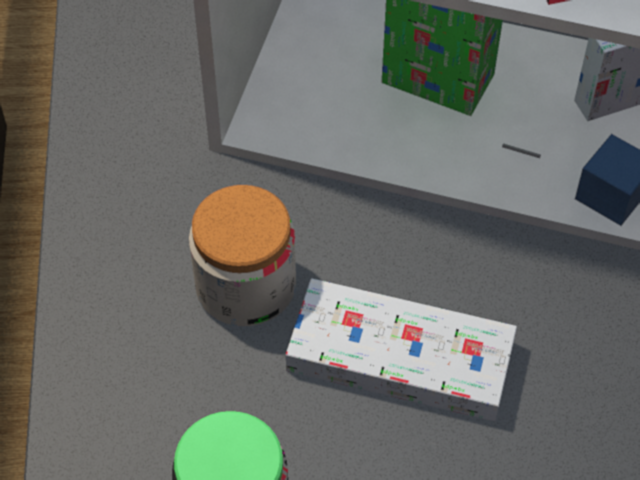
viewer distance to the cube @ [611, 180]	120.6 cm
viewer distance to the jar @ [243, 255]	112.1 cm
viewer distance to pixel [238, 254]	112.1 cm
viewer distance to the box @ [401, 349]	115.0 cm
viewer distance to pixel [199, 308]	120.5 cm
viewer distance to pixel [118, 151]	130.1 cm
